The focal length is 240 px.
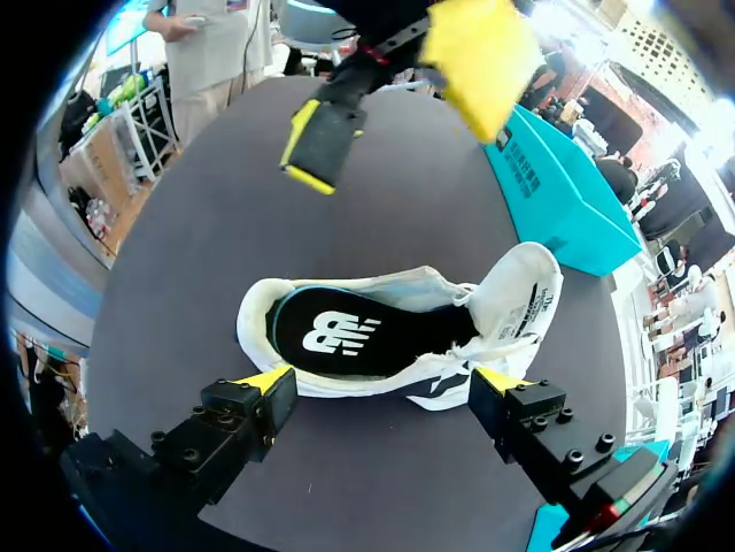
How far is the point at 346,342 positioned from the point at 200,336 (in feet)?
0.561

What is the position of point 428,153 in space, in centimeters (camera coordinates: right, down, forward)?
(8.6, -24.9, 41.3)

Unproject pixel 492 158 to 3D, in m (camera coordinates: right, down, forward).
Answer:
(0.241, -0.279, 0.450)

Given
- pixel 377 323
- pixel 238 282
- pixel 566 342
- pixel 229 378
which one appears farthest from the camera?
pixel 566 342

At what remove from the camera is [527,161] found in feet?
1.098

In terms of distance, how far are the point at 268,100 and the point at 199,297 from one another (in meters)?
0.514

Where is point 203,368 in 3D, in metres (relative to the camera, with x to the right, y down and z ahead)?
(-0.182, 0.086, 0.183)

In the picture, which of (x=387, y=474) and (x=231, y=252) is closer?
(x=387, y=474)

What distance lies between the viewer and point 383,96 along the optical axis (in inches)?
20.43

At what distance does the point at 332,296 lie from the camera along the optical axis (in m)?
0.154

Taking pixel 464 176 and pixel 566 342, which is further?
pixel 464 176

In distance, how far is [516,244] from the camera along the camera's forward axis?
35.5 cm

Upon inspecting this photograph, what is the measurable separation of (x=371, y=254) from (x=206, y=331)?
208 millimetres

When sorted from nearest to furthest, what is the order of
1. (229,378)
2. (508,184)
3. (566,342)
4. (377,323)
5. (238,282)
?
(377,323), (229,378), (238,282), (566,342), (508,184)

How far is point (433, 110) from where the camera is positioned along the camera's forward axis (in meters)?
0.536

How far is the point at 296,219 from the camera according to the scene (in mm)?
282

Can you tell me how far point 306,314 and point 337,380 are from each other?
4.5 cm

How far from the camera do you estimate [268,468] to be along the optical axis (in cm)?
15.8

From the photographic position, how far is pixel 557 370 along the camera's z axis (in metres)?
0.271

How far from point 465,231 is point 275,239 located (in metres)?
0.261

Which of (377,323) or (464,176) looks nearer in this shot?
(377,323)

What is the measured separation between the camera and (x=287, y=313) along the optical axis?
0.137m

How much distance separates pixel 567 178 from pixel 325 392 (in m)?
0.388
